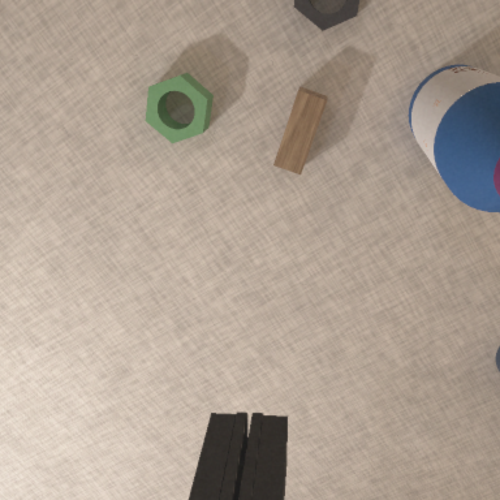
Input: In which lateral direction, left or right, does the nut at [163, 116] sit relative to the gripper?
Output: Looks like left.
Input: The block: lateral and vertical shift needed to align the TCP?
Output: Move 0.2cm to the right and 0.6cm up.
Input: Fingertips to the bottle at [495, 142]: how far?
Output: About 17.7cm.
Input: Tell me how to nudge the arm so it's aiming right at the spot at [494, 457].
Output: I'd say 17.0cm to the right and 27.8cm down.
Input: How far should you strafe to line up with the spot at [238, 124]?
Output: 4.1cm to the left, approximately.
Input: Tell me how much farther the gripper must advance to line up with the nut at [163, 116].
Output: That'd be 28.9cm.
